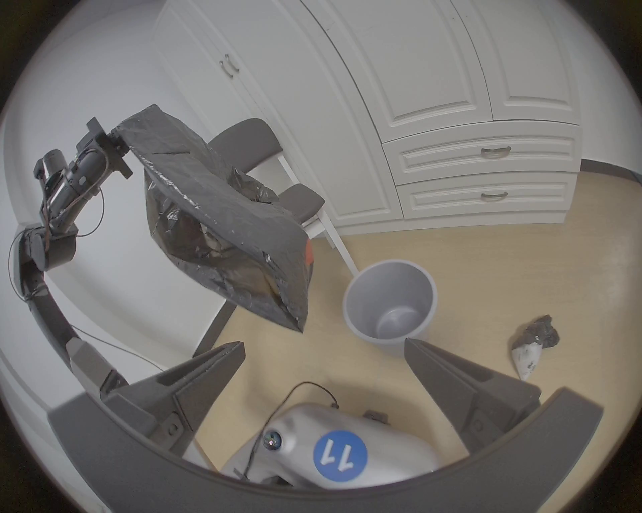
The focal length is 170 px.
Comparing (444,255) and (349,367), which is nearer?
(349,367)

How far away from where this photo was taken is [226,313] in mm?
1044

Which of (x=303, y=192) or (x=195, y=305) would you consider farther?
(x=195, y=305)

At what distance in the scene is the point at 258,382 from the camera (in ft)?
2.088

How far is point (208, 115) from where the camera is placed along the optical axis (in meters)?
0.661

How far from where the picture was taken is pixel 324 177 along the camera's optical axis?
2.522ft

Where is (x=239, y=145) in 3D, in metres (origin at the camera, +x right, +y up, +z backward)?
(-0.331, 0.456, -0.596)

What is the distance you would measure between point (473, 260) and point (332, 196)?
68.6 centimetres

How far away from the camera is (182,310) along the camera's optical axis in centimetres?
82.2

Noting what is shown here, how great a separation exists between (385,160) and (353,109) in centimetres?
22.1

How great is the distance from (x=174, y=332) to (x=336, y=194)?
1189mm

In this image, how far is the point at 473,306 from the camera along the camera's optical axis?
44.0 centimetres

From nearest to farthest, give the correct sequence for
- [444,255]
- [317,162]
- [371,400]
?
[371,400], [444,255], [317,162]

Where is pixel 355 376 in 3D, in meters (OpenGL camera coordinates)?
(0.114, -0.392, -0.497)

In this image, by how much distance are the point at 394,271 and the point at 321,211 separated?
0.871 feet

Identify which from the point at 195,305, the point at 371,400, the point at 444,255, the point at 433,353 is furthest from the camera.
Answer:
the point at 195,305

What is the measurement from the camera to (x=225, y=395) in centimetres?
64.5

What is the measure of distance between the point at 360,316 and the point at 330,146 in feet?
2.117

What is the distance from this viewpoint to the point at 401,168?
0.588 metres

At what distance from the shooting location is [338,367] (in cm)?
54.6

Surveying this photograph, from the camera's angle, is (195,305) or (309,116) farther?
(195,305)

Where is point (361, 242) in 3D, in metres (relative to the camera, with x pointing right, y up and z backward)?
(0.223, 0.076, -0.932)

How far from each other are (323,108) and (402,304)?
75.8cm
